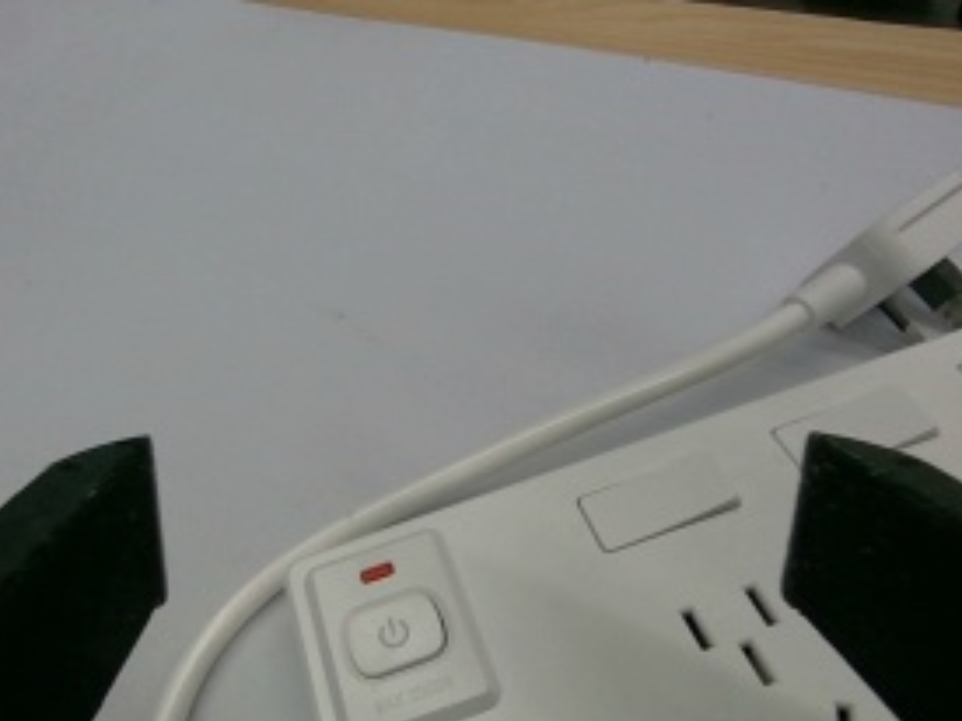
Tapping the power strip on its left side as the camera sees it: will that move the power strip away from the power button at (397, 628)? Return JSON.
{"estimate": "yes"}
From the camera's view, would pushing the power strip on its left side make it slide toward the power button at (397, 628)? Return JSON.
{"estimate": "no"}
